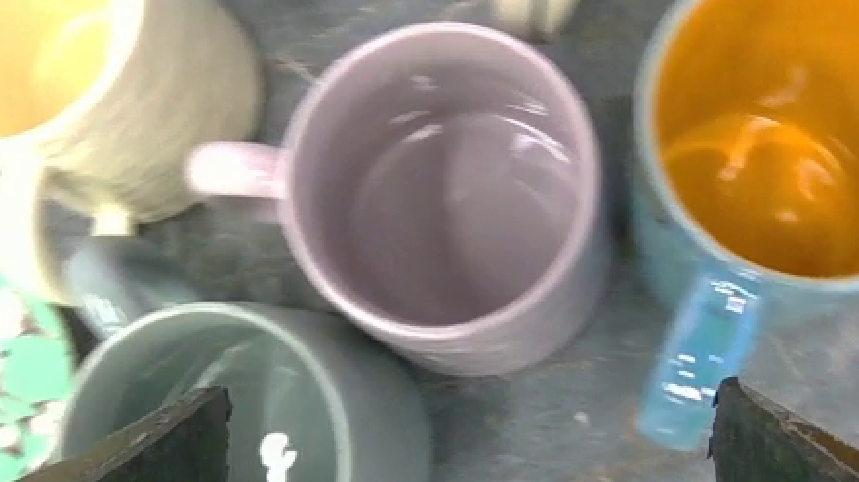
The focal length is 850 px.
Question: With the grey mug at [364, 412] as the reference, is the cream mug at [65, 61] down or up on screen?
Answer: up

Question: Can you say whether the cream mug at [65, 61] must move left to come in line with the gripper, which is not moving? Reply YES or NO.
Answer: NO

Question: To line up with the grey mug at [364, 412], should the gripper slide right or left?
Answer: left

